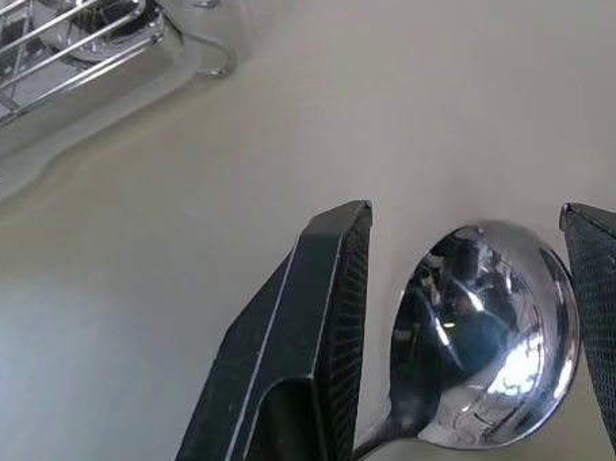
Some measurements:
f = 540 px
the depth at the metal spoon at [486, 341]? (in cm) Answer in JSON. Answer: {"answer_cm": 11.0}
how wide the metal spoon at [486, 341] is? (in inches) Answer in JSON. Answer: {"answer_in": 1.5}
